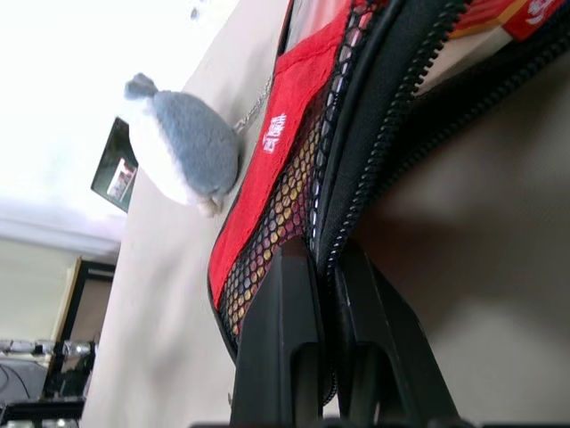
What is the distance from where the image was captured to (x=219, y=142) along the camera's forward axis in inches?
10.25

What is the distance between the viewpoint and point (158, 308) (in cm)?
37.9

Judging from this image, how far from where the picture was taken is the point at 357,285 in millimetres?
70

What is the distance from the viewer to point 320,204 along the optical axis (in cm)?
7.7

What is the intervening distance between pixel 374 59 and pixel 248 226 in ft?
0.29

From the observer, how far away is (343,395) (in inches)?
2.64

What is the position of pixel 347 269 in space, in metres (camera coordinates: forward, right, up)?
(0.074, 0.015, -0.012)

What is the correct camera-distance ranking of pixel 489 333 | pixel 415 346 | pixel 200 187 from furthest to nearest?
pixel 200 187 → pixel 489 333 → pixel 415 346

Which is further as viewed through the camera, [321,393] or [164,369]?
[164,369]

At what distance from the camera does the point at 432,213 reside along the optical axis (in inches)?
4.70

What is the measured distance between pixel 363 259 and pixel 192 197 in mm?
200

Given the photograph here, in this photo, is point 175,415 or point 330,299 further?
point 175,415

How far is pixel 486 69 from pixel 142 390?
38.6 cm

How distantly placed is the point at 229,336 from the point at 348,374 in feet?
0.26

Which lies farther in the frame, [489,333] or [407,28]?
[489,333]

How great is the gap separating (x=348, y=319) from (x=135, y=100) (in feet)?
0.75

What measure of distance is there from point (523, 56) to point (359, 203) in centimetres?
7.3

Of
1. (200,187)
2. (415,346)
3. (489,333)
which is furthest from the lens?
(200,187)

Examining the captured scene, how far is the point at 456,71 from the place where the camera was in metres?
0.10

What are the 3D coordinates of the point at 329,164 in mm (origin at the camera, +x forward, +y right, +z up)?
(74, 11, 10)

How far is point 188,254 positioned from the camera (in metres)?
0.34

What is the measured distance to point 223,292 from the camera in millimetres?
144

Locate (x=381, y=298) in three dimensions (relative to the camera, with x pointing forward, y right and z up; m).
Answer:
(0.068, 0.020, -0.017)
